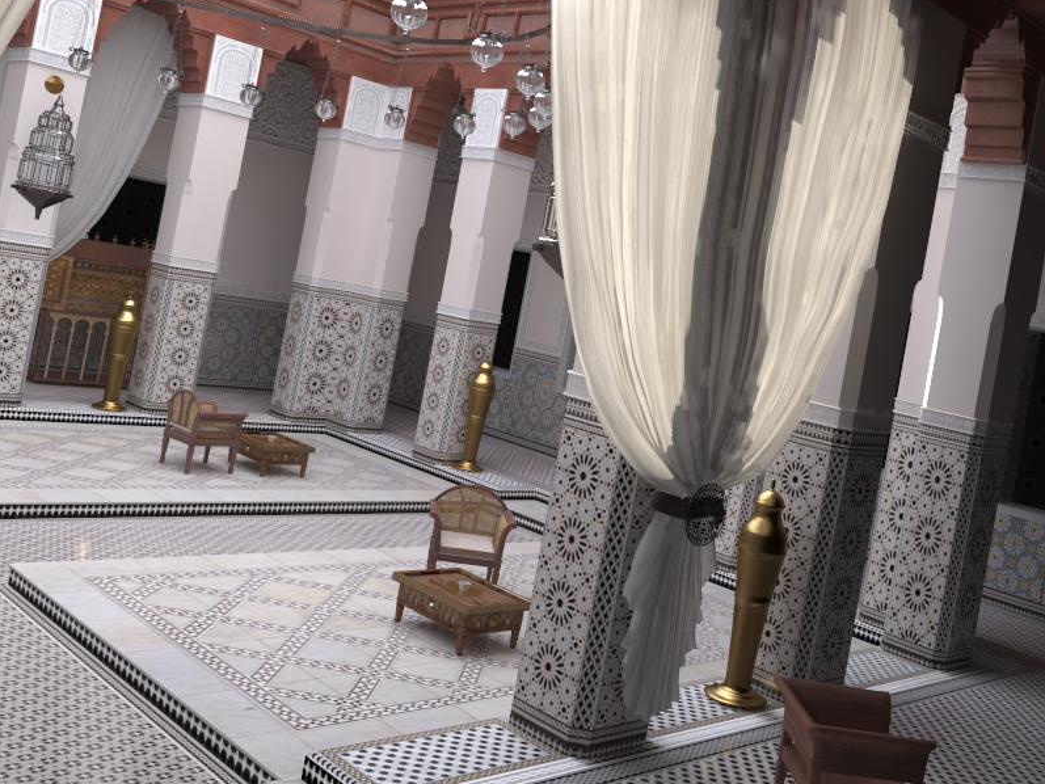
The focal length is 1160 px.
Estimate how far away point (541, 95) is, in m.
3.64
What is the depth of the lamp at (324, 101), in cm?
453.6
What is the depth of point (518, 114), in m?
3.92
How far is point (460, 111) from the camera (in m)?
4.19
